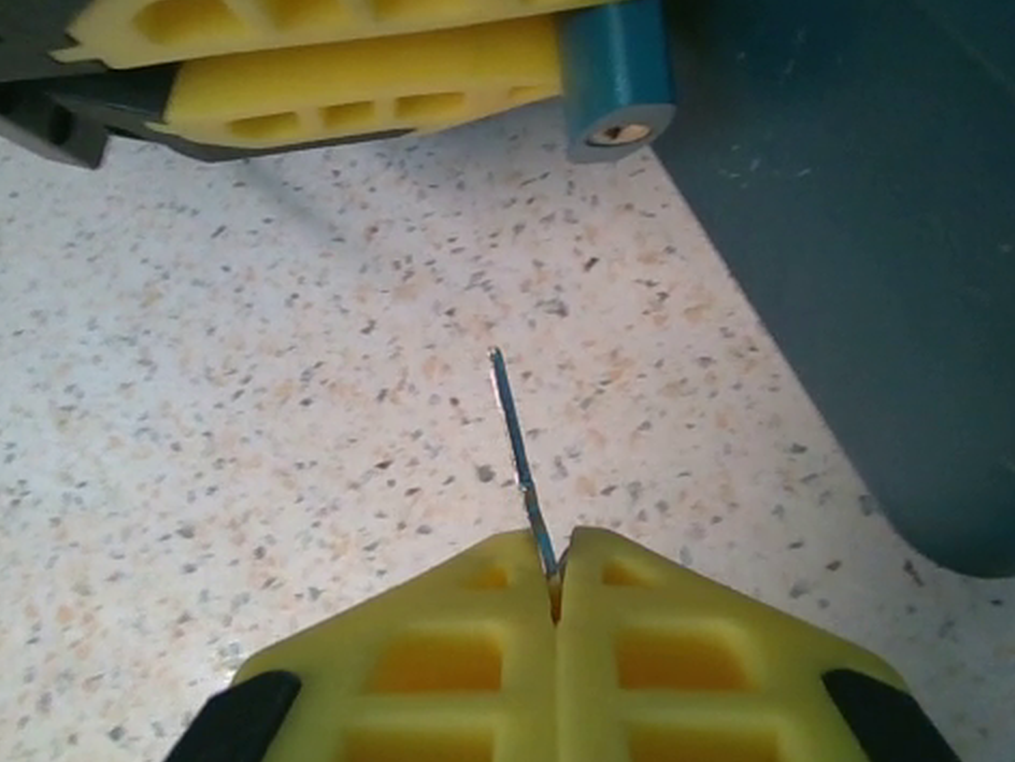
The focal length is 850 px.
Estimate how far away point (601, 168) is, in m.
0.19
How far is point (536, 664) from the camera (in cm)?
6.5
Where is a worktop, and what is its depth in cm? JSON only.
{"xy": [177, 388], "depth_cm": 20.2}
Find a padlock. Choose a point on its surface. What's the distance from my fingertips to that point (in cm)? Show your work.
Where the fingertips would meet: at (557, 580), depth ≈ 9.3 cm
Padlock: at (613, 87), depth ≈ 9.8 cm
Forward = object depth − fingertip depth = 9.8 − 9.3 = 0.5 cm
Right of the fingertips ≈ 0.7 cm
Down from the fingertips ≈ -5.5 cm
Distance = √(forward² + right² + down²) = √(0.5² + 0.7² + (-5.5)²) = 5.6 cm
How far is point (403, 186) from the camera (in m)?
0.21
